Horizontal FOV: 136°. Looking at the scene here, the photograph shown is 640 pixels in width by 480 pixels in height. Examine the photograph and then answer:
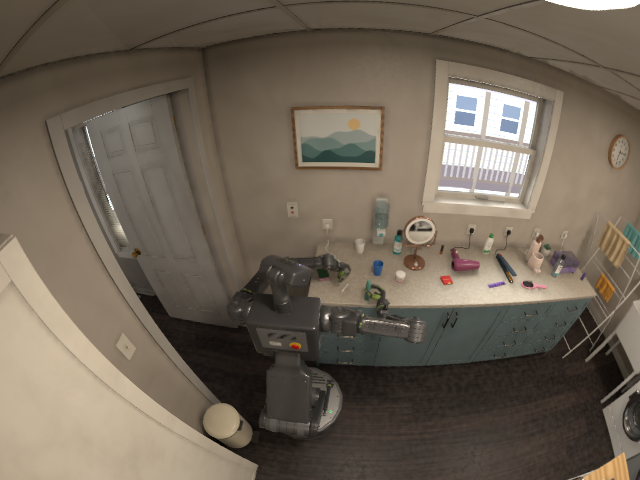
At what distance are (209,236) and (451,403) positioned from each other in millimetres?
2207

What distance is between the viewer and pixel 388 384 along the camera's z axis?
1856mm

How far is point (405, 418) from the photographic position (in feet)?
5.27

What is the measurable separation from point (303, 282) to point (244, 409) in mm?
1481

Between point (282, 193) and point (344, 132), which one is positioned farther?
point (282, 193)

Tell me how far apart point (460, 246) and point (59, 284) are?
2.29 meters

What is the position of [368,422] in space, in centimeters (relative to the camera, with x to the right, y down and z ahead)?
(35.0, 131.6, 161.4)

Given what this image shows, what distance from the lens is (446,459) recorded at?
1286mm

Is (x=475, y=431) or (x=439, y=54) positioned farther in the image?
(x=475, y=431)

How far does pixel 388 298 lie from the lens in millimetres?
1495

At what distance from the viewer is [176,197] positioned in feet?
5.14

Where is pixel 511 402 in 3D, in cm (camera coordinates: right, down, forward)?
(155.8, 132.2, 151.8)

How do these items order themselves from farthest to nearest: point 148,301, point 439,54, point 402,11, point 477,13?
point 148,301 → point 439,54 → point 402,11 → point 477,13

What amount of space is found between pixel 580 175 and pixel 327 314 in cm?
214.5

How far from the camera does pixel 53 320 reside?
30.0 cm

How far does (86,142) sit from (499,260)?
3650 millimetres

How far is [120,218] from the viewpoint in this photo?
1735mm

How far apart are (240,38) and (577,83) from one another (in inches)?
85.59

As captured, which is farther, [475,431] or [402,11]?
[475,431]

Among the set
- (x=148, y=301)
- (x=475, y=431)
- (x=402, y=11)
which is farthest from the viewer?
(x=148, y=301)

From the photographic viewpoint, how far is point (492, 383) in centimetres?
170.1

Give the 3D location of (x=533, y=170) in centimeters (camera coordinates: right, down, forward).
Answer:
(152.8, -49.7, 146.1)

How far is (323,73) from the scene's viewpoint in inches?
51.12
